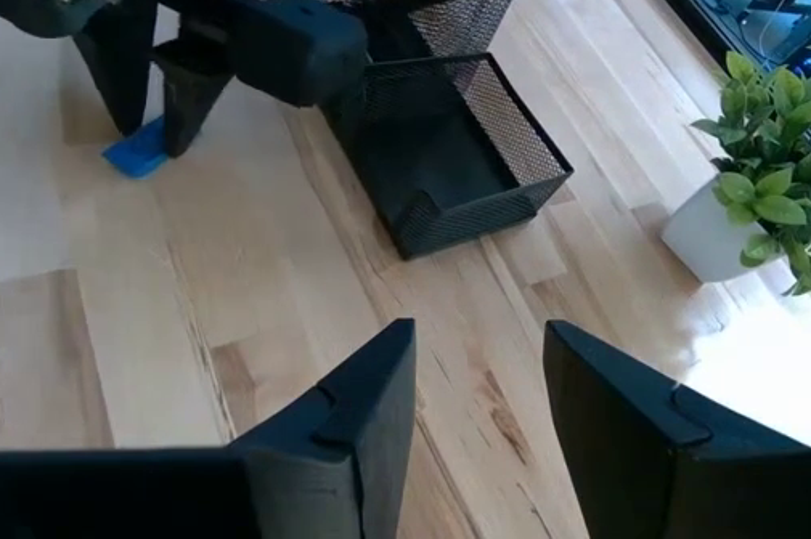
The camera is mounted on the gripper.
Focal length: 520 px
Prompt: Are the gripper fingertips closer than 20 in to the organizer near (x=453, y=170)? Answer in JSON.
Response: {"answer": true}

